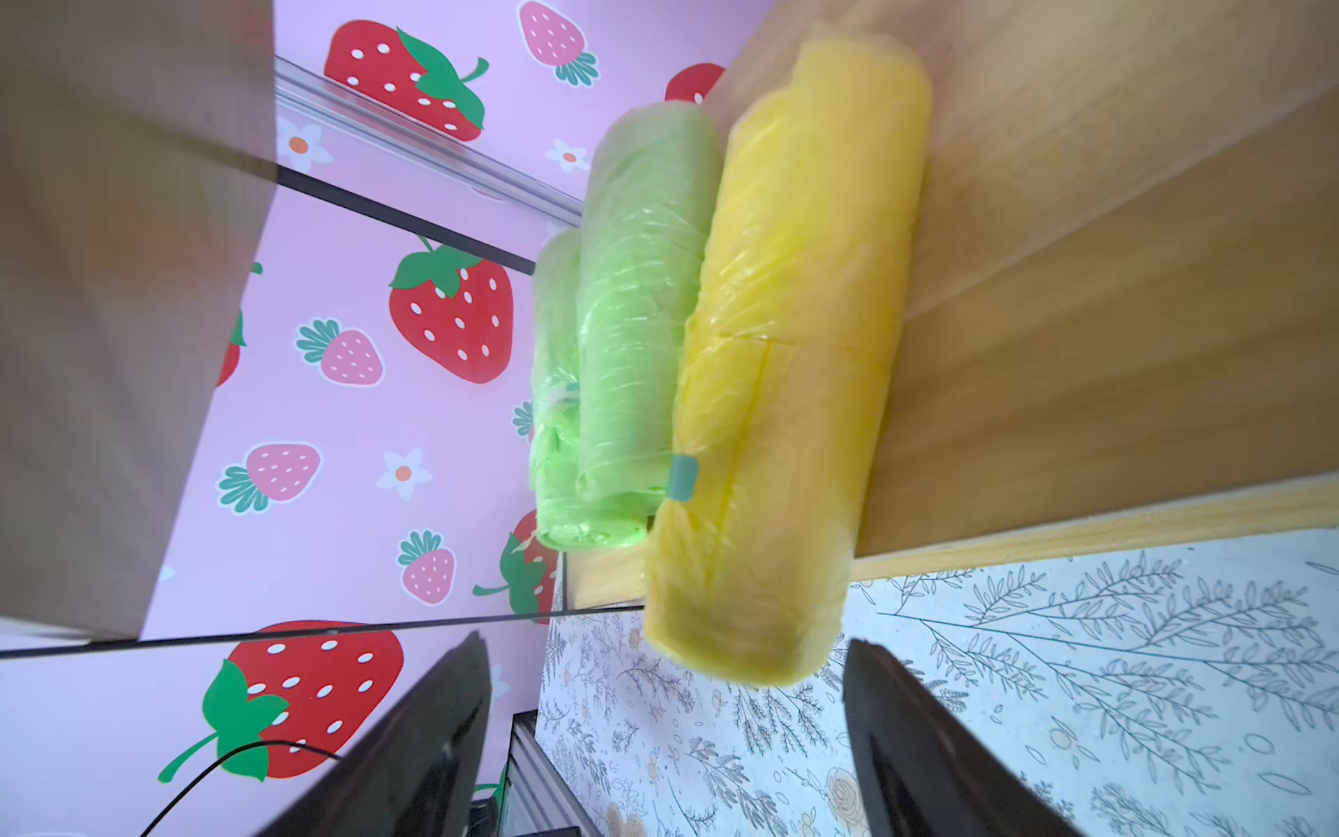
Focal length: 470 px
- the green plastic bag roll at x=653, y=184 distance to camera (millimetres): 159
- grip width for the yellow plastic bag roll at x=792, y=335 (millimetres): 51
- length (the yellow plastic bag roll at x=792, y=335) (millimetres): 143
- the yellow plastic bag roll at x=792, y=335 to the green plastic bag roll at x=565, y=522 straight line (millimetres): 117
